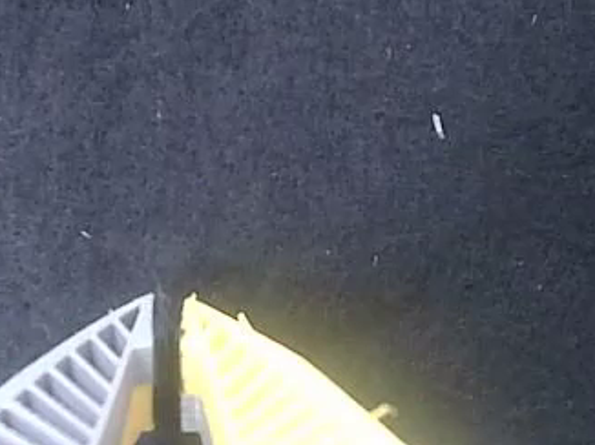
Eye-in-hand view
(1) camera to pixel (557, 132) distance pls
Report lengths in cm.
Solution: 14
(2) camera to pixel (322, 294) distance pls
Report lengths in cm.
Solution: 14
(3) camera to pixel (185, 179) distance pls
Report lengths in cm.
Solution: 14
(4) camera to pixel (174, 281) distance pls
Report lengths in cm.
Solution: 14
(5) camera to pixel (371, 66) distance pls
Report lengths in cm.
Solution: 14
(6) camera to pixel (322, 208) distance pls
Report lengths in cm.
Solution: 14
